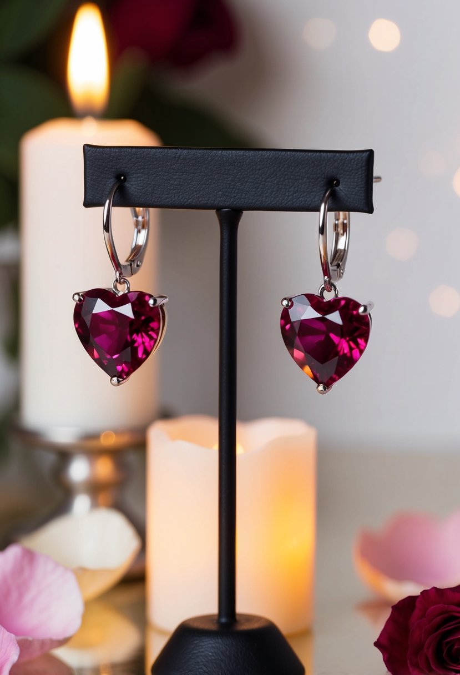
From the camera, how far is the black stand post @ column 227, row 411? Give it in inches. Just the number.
10.1
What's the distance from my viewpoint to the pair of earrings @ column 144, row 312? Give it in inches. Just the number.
9.9
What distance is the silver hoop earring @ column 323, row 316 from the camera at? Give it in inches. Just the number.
9.7
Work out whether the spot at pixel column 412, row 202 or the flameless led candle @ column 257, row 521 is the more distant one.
spot at pixel column 412, row 202
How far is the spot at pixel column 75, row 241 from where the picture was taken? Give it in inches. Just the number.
13.1
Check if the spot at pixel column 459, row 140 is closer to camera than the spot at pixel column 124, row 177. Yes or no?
no
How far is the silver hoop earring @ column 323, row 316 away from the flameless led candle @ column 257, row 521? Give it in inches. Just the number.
2.3
